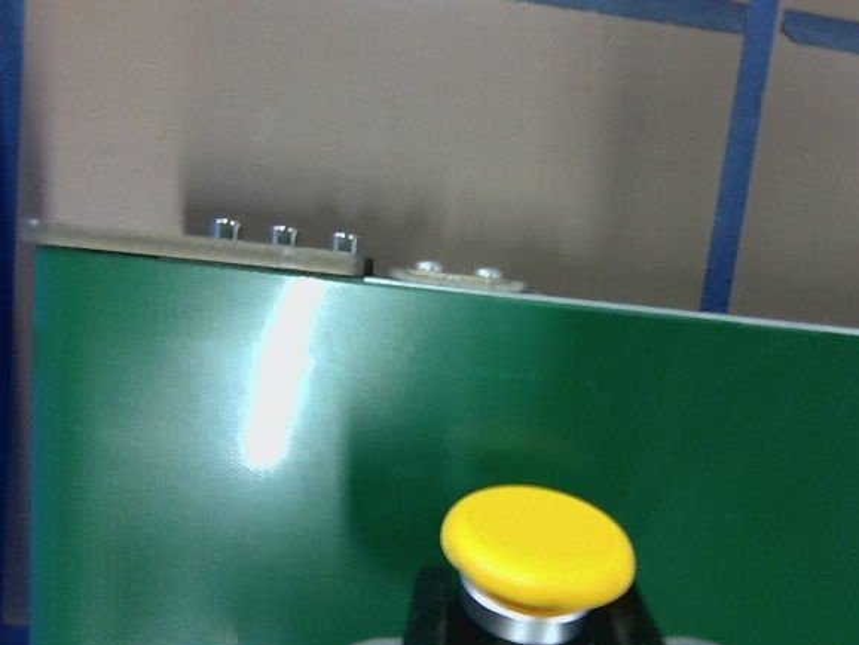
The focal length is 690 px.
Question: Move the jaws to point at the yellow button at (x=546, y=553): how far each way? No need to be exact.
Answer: Right: 1 mm, up: 22 mm

